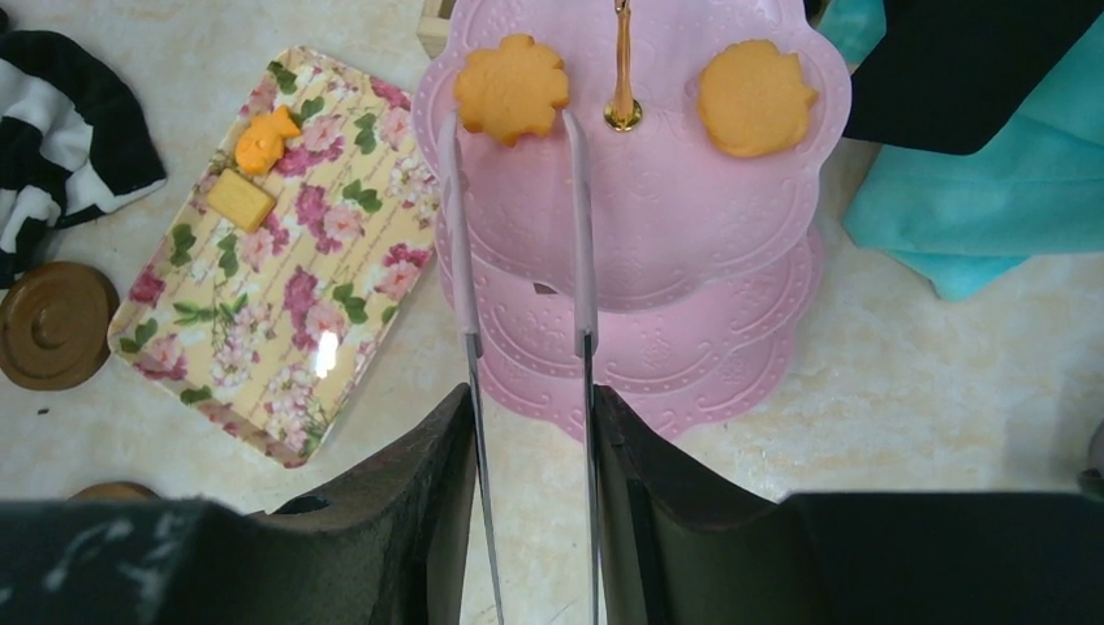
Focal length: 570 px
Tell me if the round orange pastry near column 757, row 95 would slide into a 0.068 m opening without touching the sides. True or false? true
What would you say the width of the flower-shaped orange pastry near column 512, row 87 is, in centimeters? ~4.3 cm
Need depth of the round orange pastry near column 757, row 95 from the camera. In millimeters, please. ~194 mm
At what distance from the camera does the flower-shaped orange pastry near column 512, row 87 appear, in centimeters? ~20.8 cm
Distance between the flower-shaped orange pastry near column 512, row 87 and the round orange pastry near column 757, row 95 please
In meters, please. ~0.087 m
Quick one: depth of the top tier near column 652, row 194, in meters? ~0.208 m
